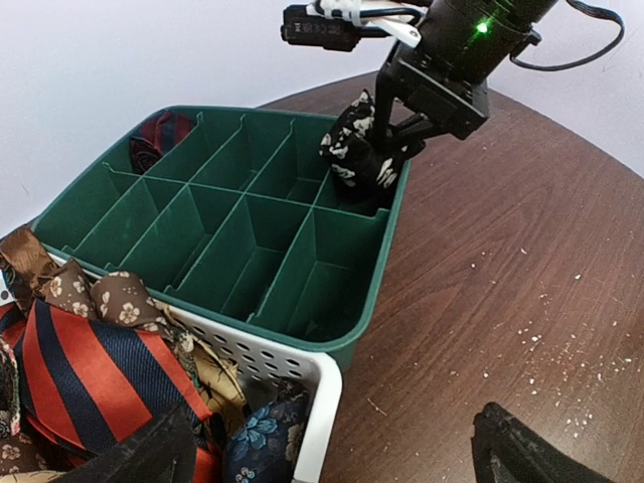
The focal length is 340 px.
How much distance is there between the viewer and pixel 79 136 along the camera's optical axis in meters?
0.379

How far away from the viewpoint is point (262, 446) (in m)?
0.130

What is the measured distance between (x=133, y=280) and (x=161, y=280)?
0.391 feet

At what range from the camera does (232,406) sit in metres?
0.190

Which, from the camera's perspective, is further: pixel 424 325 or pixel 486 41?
pixel 424 325

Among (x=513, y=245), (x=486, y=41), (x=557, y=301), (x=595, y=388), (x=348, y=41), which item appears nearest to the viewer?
(x=486, y=41)

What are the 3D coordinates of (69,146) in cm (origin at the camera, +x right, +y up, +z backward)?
(-37.8, 15.3, -37.5)

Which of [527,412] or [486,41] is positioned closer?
[486,41]

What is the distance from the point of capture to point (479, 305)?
0.903 feet

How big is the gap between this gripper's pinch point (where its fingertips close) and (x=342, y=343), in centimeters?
7.3

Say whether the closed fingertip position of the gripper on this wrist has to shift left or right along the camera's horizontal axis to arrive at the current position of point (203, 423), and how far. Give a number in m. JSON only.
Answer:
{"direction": "left", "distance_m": 0.067}

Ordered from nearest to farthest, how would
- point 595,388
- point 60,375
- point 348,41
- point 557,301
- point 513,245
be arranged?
point 60,375 → point 348,41 → point 595,388 → point 557,301 → point 513,245

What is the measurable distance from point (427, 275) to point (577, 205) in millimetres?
262

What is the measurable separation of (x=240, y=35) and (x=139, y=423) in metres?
0.534

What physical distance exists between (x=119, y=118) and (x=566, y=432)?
63.6 cm

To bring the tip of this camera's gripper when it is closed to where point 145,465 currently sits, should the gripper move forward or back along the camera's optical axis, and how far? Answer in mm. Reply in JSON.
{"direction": "back", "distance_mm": 29}

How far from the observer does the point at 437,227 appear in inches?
13.29

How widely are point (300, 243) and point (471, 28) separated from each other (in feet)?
0.598

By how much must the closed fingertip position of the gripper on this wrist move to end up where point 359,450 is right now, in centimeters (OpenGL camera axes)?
(1.9, -8.2, -10.9)

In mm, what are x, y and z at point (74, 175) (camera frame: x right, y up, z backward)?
(-385, 115, -403)

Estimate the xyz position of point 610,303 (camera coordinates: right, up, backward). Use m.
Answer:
(0.292, -0.054, -0.267)

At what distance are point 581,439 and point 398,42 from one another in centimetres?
31.7

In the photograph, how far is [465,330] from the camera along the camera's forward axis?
261 millimetres

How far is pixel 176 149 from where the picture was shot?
1.058ft

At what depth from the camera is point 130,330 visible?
0.138 metres

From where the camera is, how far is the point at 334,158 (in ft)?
0.906

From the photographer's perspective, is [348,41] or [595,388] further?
[595,388]
